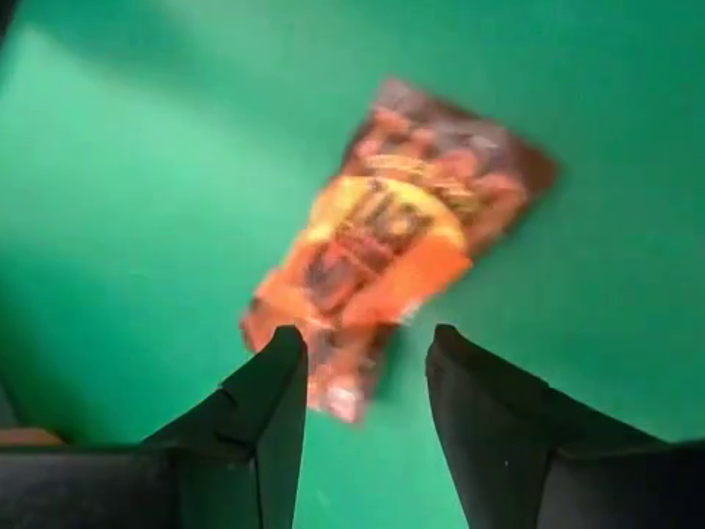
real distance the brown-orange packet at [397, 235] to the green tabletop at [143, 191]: 6 inches.
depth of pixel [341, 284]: 6 inches.
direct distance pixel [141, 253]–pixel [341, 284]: 5 inches.
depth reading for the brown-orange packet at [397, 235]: 6 inches.
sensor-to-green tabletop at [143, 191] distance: 10 inches.
